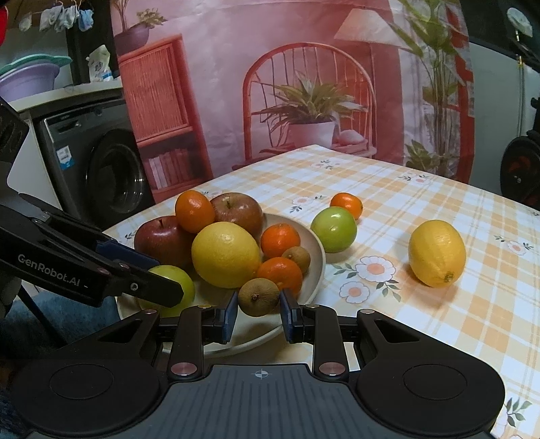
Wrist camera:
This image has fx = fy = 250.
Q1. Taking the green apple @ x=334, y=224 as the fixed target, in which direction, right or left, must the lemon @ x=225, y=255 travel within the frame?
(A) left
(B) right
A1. (B) right

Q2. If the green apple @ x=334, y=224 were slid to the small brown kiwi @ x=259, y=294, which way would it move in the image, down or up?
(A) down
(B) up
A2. (A) down

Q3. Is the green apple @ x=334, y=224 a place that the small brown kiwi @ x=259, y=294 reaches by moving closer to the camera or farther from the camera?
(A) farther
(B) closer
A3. (A) farther

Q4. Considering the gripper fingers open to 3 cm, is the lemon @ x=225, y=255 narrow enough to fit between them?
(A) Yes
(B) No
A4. (B) No

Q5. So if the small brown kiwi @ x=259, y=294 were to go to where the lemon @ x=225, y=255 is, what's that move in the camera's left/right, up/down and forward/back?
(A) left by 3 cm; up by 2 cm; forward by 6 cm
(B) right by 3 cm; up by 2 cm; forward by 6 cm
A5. (A) left by 3 cm; up by 2 cm; forward by 6 cm

